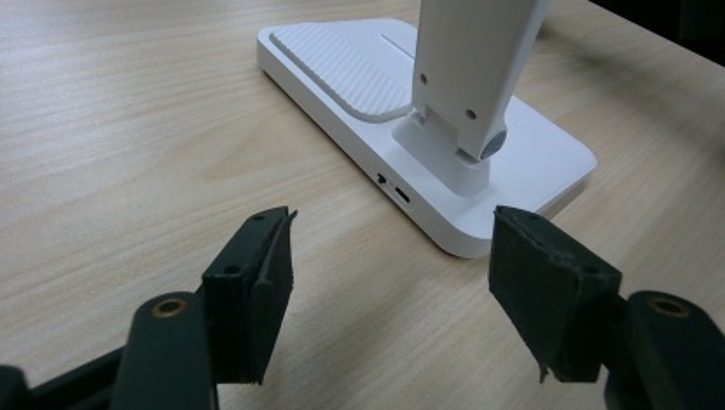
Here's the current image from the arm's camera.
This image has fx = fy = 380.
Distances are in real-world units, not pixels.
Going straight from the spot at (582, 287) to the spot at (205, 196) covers 13.2 centimeters.
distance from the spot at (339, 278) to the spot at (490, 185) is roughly 7.7 centimeters
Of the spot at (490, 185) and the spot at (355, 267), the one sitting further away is the spot at (490, 185).
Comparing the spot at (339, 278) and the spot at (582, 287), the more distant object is the spot at (339, 278).
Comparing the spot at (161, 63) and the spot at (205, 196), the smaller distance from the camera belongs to the spot at (205, 196).
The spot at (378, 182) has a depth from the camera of 16.5 centimeters.
